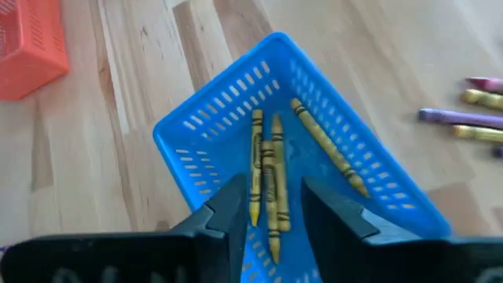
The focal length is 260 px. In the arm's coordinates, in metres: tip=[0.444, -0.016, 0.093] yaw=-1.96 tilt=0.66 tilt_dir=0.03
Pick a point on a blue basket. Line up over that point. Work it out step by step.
Blue basket: pixel (203, 133)
Spot straight below the gripper: (306, 193)
Gap right in the image: about -0.077 m
Gap up in the image: about 0.046 m
Image right, in the arm's axes = (cos(yaw), sin(yaw)) = (cos(-1.96), sin(-1.96)) = (-0.379, -0.925)
Image up, in the arm's axes = (-sin(yaw), cos(yaw)) = (0.925, -0.379)
Move = gap right * image right + gap up * image up = -0.077 * (-0.379, -0.925) + 0.046 * (0.925, -0.379) = (0.072, 0.054) m
Goal = tip + move = (0.444, -0.016) + (0.072, 0.054) = (0.516, 0.038) m
Length of the move = sqrt(0.072^2 + 0.054^2) = 0.090 m
Lined up already (within 0.02 m)? 0.090 >= 0.02, so no
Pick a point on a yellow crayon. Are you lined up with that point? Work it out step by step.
Yellow crayon: pixel (310, 123)
Spot straight below the gripper: (306, 193)
Gap right in the image: about 0.006 m
Gap up in the image: about 0.052 m
Image right, in the arm's axes = (cos(yaw), sin(yaw)) = (cos(-1.96), sin(-1.96)) = (-0.379, -0.925)
Image up, in the arm's axes = (-sin(yaw), cos(yaw)) = (0.925, -0.379)
Move = gap right * image right + gap up * image up = 0.006 * (-0.379, -0.925) + 0.052 * (0.925, -0.379) = (0.046, -0.025) m
Goal = tip + move = (0.444, -0.016) + (0.046, -0.025) = (0.490, -0.041) m
Length of the move = sqrt(0.046^2 + (-0.025)^2) = 0.052 m
Lined up (within 0.02 m)? 0.052 >= 0.02, so no
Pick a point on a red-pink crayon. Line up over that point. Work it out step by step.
Red-pink crayon: pixel (490, 85)
Spot straight below the gripper: (306, 193)
Gap right in the image: about 0.127 m
Gap up in the image: about 0.070 m
Image right, in the arm's axes = (cos(yaw), sin(yaw)) = (cos(-1.96), sin(-1.96)) = (-0.379, -0.925)
Image up, in the arm's axes = (-sin(yaw), cos(yaw)) = (0.925, -0.379)
Move = gap right * image right + gap up * image up = 0.127 * (-0.379, -0.925) + 0.070 * (0.925, -0.379) = (0.017, -0.144) m
Goal = tip + move = (0.444, -0.016) + (0.017, -0.144) = (0.461, -0.160) m
Length of the move = sqrt(0.017^2 + (-0.144)^2) = 0.145 m
Lined up already (within 0.02 m)? 0.145 >= 0.02, so no
